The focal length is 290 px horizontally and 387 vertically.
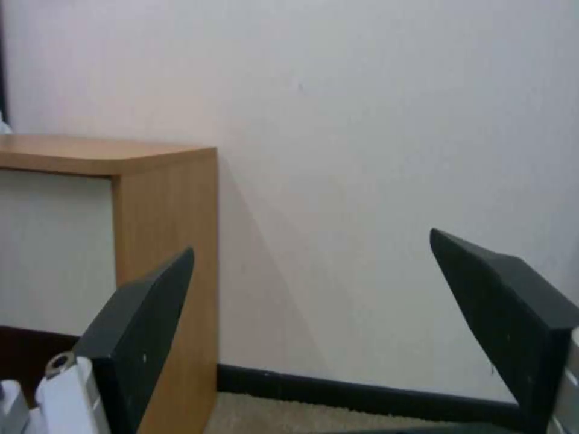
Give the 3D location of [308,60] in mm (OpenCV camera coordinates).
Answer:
(36, -236, 580)

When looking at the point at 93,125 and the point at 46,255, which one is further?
the point at 93,125

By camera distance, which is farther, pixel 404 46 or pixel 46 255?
pixel 404 46

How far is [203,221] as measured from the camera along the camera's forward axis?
0.564 m

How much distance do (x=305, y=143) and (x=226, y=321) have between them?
357mm

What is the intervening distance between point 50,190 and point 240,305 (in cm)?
42.6

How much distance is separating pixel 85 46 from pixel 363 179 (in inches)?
24.63

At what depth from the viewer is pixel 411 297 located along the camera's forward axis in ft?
2.083

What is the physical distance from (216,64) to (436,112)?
446mm

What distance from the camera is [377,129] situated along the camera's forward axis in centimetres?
58.8

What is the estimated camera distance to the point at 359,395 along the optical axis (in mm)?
680

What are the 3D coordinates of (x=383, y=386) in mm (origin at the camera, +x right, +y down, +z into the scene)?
(217, 290, 675)

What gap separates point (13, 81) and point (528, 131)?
1.078 m

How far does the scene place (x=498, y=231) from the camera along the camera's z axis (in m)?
0.594

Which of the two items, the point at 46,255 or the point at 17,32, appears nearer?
the point at 46,255

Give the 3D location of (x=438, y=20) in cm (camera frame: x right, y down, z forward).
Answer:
(27.8, -28.0, 54.6)

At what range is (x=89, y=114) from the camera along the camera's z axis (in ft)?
2.092

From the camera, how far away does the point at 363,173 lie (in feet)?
1.982

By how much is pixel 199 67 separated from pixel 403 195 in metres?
0.464

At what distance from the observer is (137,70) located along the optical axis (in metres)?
0.615

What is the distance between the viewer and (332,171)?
61.0cm
